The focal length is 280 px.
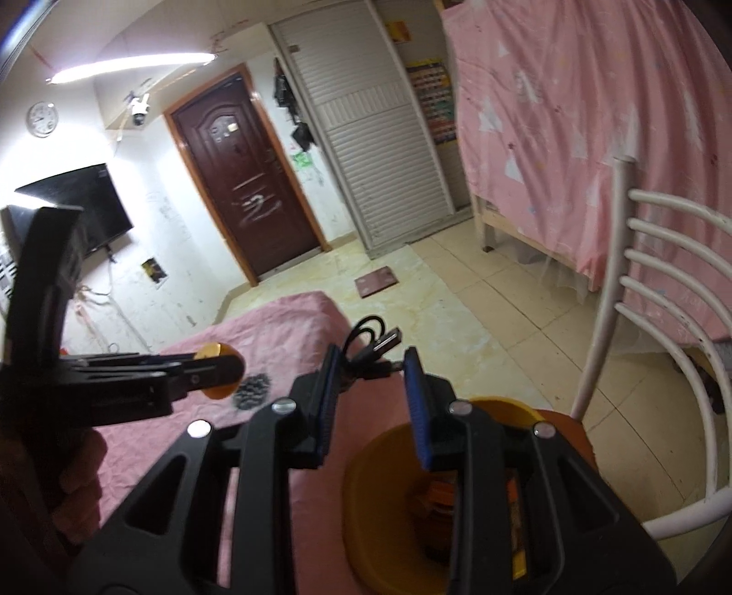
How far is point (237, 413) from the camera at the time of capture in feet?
0.764

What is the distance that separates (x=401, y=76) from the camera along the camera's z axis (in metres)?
1.586

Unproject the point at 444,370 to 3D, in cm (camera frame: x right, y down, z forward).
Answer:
(30.6, 34.1, 110.4)

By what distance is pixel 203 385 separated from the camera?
0.131 meters

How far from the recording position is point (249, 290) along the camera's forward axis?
2.684 meters

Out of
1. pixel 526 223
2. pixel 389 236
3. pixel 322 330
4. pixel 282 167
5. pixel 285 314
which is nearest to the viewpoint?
pixel 322 330

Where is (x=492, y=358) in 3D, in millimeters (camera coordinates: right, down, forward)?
(499, 286, 1056)

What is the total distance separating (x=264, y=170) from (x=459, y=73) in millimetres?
1917

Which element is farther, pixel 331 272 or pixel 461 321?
pixel 331 272

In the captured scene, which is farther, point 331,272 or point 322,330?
point 331,272

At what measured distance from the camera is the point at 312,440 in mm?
71

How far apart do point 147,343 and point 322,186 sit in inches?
76.12

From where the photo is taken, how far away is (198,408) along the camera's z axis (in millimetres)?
257

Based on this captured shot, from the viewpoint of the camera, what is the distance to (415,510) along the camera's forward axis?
33.3 cm

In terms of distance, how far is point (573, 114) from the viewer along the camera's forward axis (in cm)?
66.8

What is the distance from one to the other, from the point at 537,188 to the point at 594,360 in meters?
0.948

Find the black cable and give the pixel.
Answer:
[371,350]

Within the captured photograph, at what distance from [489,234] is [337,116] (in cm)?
127.7
